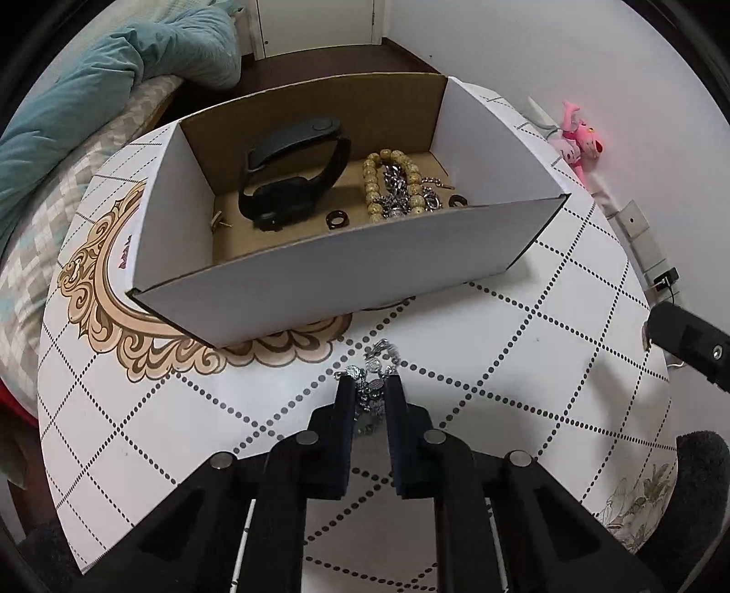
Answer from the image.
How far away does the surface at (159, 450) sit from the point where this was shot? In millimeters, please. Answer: 111
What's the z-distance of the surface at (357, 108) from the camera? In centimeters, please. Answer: 14.6
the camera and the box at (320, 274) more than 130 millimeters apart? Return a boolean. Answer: false
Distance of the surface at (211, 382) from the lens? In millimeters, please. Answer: 129
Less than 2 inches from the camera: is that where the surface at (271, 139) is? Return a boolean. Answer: false
